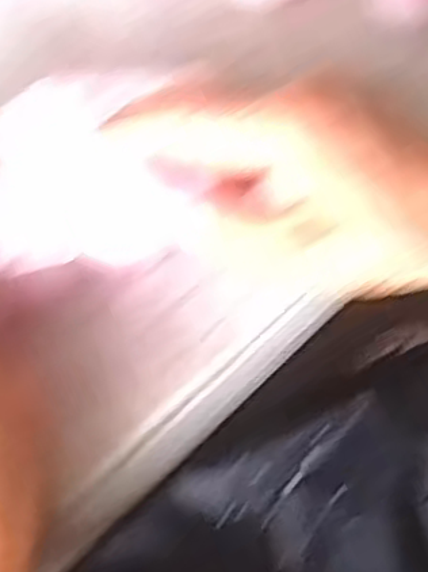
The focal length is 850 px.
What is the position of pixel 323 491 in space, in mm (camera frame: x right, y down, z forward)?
(58, 107, 456)

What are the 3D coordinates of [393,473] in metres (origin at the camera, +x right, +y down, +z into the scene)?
(0.093, 0.096, 0.445)

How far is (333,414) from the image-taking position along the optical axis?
0.46 m

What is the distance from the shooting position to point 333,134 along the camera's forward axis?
0.835 ft

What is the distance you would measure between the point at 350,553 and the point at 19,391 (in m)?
0.23

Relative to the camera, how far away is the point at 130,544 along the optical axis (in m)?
0.45

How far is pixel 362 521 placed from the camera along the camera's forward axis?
44.6 centimetres

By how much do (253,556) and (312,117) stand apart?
0.29 m

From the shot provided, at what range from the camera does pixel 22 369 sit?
0.955ft

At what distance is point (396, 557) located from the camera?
0.44m

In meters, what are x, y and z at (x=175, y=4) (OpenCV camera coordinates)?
(-0.018, -0.130, 0.383)

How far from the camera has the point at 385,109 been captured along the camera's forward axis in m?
0.26

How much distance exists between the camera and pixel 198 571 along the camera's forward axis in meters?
0.46

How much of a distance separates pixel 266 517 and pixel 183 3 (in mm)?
271

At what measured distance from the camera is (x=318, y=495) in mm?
457
